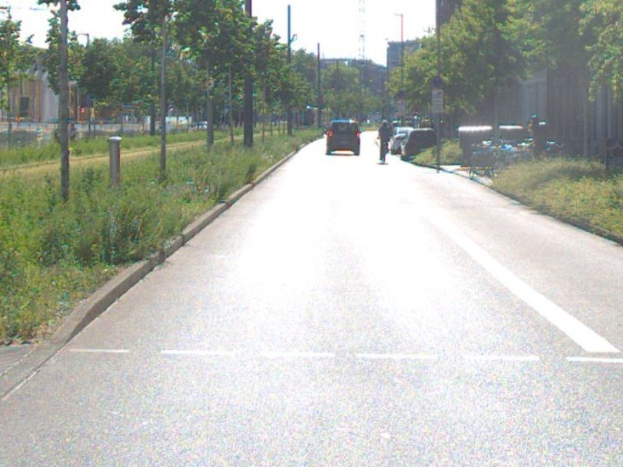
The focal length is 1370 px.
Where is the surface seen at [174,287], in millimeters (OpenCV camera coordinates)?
(-1301, 482, 13216)

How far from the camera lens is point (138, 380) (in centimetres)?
855

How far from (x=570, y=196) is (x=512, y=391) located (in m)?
18.1

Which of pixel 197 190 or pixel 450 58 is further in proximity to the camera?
pixel 450 58

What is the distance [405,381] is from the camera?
27.9ft

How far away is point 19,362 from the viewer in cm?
894

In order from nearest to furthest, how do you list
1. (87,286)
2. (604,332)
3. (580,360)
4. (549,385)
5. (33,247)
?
(549,385)
(580,360)
(604,332)
(87,286)
(33,247)

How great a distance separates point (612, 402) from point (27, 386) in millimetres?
3378

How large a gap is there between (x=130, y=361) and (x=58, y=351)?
0.66 meters

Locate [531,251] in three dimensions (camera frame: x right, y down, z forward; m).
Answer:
(2.88, 0.23, 17.94)

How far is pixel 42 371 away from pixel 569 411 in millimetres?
3262

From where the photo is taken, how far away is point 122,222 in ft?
50.1

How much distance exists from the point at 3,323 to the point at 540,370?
13.1ft

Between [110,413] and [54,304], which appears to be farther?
[54,304]

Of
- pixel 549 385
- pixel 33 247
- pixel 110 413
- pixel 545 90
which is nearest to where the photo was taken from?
pixel 110 413

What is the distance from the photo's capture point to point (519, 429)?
23.8 feet

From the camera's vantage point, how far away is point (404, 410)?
755 cm

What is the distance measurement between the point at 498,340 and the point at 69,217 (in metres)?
6.59

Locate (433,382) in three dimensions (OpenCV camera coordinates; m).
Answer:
(0.74, 0.86, 8.45)

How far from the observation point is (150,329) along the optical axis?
10.5m

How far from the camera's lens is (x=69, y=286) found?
1221cm

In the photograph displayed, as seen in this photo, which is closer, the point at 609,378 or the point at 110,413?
the point at 110,413

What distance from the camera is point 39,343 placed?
389 inches
